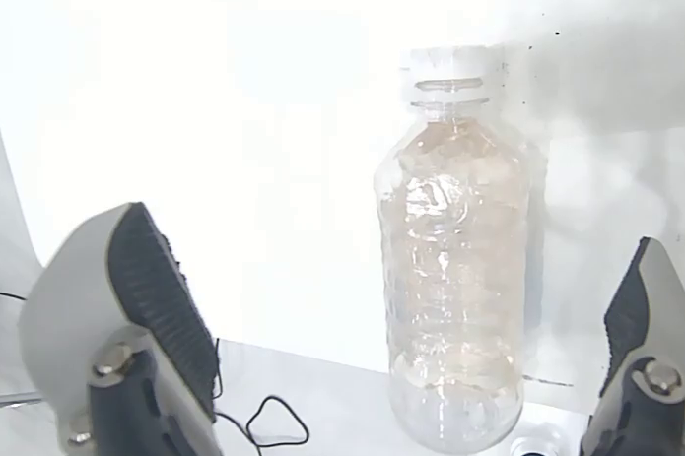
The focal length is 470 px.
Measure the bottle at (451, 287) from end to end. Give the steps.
Physical size ≈ 18.8 cm
Endpoints: (451, 47), (451, 452)
Size in pixels = 452 − 47 = 405 px
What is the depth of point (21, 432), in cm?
159.5
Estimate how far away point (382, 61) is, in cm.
22.2
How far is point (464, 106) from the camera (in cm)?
18.1
